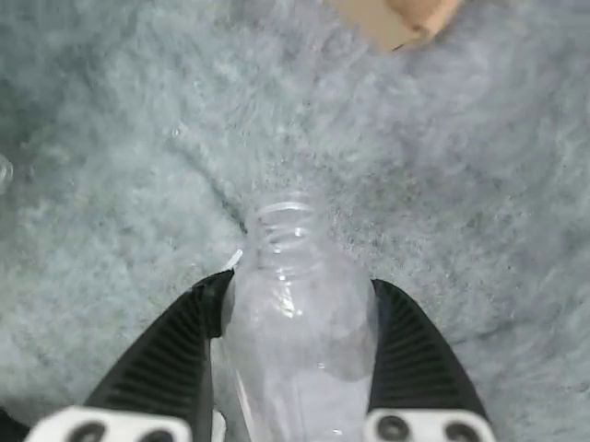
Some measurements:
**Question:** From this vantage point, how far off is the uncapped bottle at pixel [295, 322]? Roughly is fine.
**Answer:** Its depth is about 5 inches.

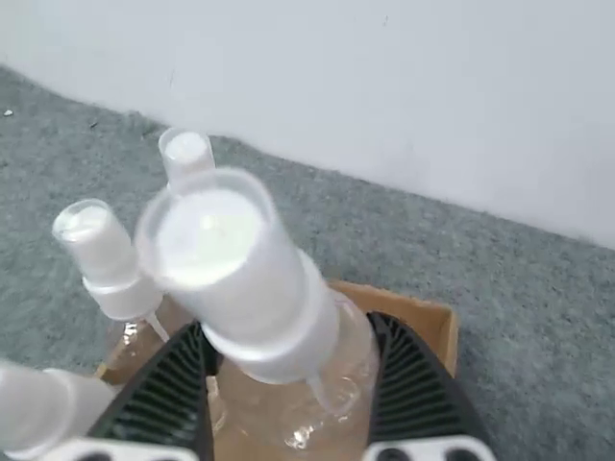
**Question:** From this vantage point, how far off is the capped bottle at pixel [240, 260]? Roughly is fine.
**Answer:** Its depth is about 3 inches.

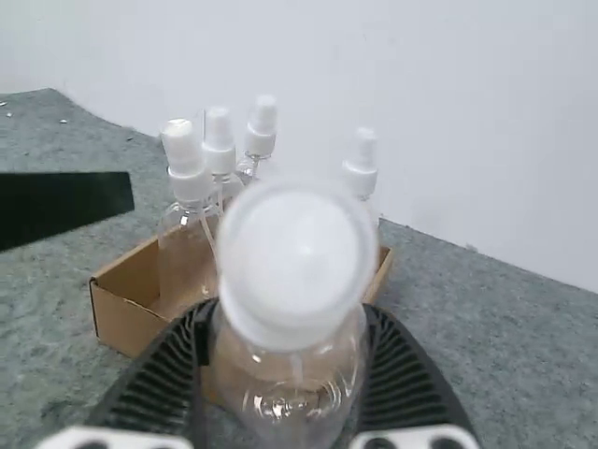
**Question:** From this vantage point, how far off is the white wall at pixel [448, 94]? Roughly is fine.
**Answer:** Its depth is about 16 inches.

